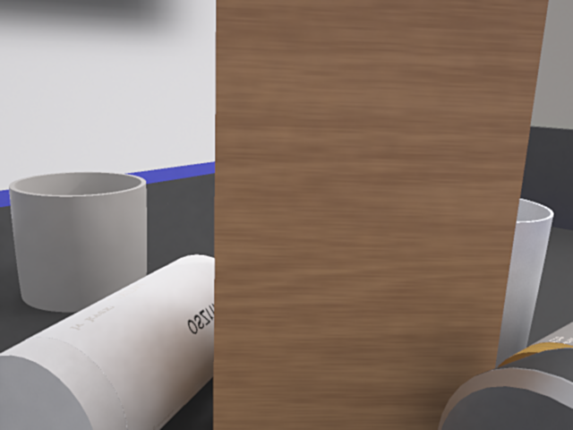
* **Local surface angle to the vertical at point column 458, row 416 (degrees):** 0°
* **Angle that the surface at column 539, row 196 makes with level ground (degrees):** 90°
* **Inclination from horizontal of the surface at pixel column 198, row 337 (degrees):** 66°
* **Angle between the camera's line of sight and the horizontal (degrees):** 14°
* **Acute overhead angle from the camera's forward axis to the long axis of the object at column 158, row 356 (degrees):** 21°
